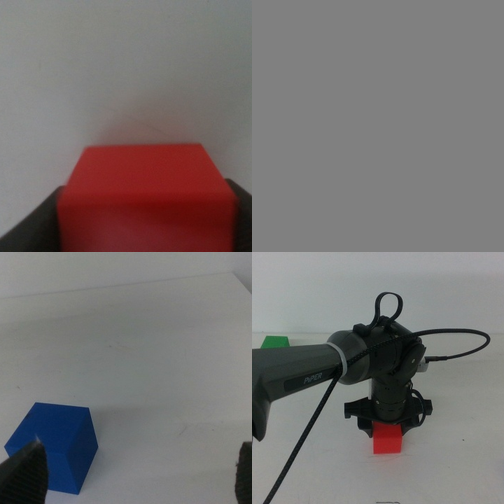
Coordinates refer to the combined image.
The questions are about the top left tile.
horizontal and vertical TCP correction for the red cube located at (147, 196) ... Left: 0.2 centimeters, then up: 1.4 centimeters
